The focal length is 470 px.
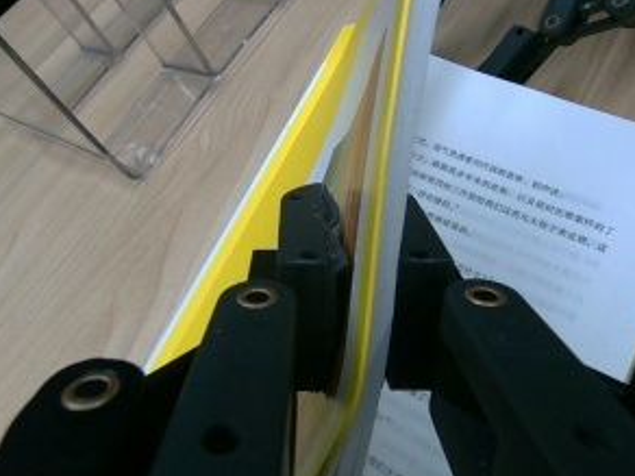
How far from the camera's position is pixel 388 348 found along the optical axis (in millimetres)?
82

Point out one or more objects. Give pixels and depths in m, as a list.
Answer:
- printed white page (549, 183): 0.169 m

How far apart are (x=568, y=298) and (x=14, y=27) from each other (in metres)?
0.478

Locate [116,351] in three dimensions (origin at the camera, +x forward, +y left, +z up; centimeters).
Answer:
(21.6, 9.3, -5.2)

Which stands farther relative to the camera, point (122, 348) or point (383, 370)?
point (122, 348)

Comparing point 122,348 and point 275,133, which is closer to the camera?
point 122,348

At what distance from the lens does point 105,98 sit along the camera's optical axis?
31.5 cm

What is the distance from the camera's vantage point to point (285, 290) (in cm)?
7.7

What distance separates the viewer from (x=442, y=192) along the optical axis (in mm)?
175

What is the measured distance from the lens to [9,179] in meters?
0.303

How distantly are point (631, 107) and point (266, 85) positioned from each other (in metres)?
0.183

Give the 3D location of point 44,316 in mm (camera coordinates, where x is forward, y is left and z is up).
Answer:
(239, 139, -40)

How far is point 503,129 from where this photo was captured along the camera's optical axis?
0.580 ft

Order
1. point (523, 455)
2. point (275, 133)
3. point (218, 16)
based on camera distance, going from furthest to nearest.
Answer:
point (218, 16)
point (275, 133)
point (523, 455)

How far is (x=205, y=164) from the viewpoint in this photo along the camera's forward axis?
25.8 cm

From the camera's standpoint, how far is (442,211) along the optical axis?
0.569 feet

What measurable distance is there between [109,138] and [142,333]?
0.137 m

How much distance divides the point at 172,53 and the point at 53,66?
0.112 m
